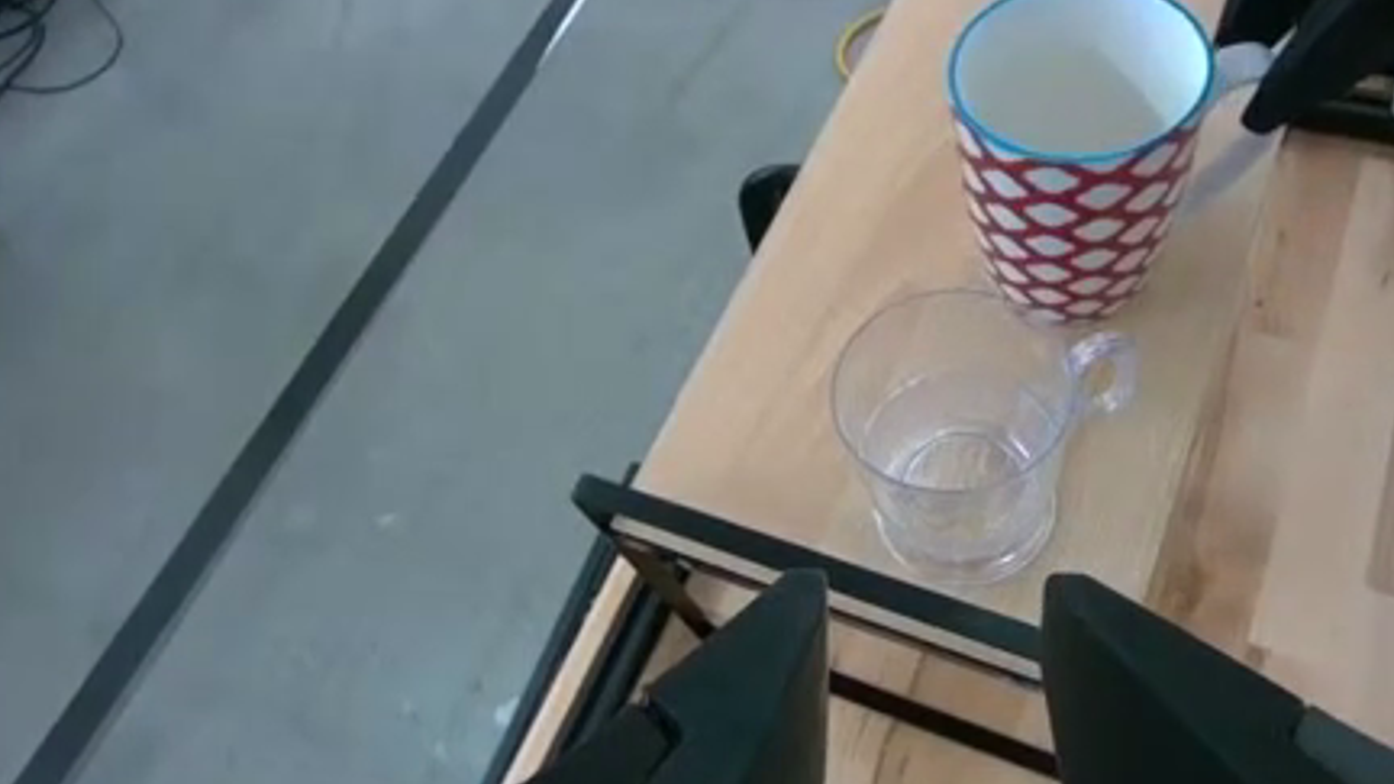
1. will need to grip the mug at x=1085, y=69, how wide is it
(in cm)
9.8 centimetres
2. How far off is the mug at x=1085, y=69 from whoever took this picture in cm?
34.9 centimetres
